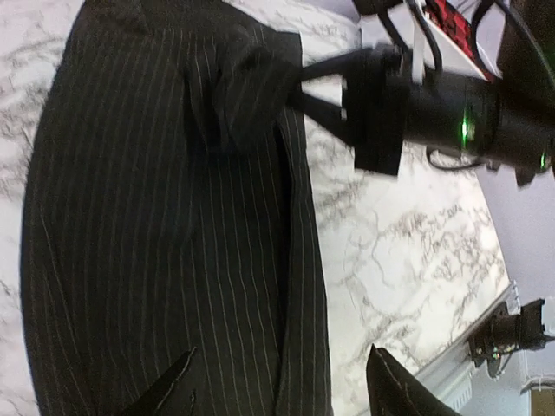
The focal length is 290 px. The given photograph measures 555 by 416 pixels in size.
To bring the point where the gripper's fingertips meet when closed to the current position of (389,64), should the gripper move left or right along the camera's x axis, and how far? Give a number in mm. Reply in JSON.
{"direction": "right", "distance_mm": 58}

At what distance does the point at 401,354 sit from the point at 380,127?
0.313 m

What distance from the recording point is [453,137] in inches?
5.81

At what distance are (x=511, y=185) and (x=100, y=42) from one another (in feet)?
2.747

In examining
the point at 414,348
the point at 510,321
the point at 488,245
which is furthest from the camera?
the point at 488,245

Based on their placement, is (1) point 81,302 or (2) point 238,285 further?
(2) point 238,285

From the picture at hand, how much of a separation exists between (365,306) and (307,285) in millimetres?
89

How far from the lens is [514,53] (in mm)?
103

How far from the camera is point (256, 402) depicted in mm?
227

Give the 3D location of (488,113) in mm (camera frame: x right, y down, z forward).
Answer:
(117, -57, 132)

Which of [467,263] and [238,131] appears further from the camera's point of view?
[467,263]

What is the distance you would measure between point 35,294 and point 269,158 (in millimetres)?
273

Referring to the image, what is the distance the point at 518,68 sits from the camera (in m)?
0.105

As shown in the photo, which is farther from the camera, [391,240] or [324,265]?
[391,240]

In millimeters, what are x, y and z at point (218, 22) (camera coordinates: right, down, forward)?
(-94, -279, 356)

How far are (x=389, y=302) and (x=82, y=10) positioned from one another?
0.566 metres

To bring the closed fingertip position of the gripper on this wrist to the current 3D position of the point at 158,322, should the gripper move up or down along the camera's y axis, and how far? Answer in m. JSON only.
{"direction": "down", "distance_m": 0.037}

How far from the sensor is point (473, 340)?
0.413 metres

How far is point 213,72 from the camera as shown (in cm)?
32.1

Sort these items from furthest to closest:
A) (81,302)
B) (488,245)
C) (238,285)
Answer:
1. (488,245)
2. (238,285)
3. (81,302)

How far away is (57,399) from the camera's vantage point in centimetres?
15.3

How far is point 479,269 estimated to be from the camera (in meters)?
0.484

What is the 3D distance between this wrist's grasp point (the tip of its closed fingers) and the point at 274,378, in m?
0.182

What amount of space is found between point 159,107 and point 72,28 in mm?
189

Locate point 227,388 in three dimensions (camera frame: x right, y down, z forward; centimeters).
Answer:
(-4.9, 15.4, 22.3)

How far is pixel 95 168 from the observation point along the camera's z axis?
22.6cm

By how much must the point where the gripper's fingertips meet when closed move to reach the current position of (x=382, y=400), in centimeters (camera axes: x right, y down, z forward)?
(2.5, -0.5, -3.1)
